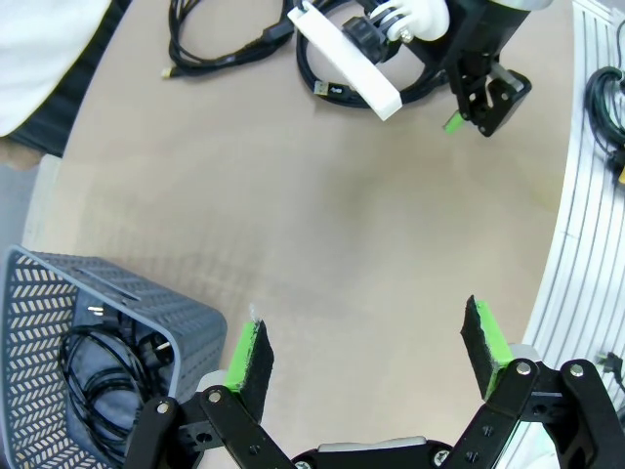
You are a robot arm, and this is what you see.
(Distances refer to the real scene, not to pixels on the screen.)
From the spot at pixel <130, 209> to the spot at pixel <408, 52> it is 14 inches.
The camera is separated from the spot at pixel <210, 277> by 14 inches.
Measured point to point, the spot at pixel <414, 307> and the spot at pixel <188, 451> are 11 inches apart.
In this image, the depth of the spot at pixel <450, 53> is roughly 7 inches.
